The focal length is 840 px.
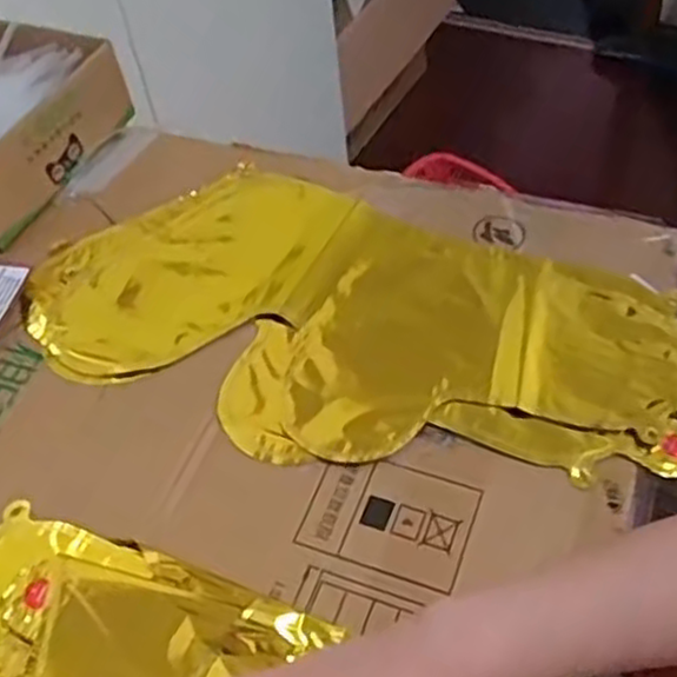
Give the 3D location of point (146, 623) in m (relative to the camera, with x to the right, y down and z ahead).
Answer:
(-0.095, 0.143, 0.427)

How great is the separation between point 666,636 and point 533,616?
0.196 feet

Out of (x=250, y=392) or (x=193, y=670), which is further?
(x=250, y=392)

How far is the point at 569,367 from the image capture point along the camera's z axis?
52.0 cm

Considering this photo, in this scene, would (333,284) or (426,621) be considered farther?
(333,284)

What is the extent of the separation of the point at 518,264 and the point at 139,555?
31.7 centimetres

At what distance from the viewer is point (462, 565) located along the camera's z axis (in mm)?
450

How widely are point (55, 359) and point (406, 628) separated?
0.300 meters

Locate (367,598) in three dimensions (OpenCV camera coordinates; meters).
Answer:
(0.016, 0.137, 0.441)

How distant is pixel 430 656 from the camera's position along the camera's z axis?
1.222ft

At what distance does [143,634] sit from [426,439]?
7.40 inches

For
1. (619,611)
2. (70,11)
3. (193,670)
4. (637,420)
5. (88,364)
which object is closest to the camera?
(619,611)

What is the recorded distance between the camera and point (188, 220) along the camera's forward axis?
2.006 feet

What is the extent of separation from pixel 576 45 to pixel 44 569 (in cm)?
230.5

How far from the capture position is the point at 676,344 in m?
0.529

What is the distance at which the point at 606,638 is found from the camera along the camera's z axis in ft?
1.219

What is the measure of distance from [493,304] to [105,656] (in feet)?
1.055

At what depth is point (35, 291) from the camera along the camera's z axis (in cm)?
60.6

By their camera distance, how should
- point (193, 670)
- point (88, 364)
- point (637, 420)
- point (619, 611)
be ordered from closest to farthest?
1. point (619, 611)
2. point (193, 670)
3. point (637, 420)
4. point (88, 364)

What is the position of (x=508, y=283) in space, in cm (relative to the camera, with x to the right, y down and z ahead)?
(11.8, -3.8, 57.6)

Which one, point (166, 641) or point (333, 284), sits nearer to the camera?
point (166, 641)

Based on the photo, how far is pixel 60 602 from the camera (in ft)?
1.422

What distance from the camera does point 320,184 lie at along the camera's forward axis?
2.194 feet
